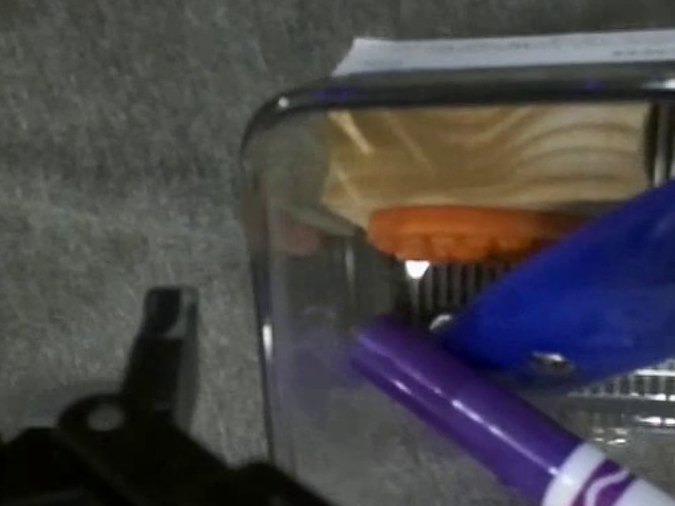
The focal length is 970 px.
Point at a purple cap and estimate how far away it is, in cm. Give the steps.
Pixel: (510, 436)
Edges: (362, 331), (557, 472)
Apparent size = √((557 − 362)² + (472 − 331)²) = 241 px
Actual size ≈ 4.2 cm
Distance = focal length × actual size / apparent size = 970 × 4.2 / 241 = 16.9 cm
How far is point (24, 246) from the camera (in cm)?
24.5
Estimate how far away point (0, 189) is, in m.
0.240
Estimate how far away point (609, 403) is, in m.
0.224
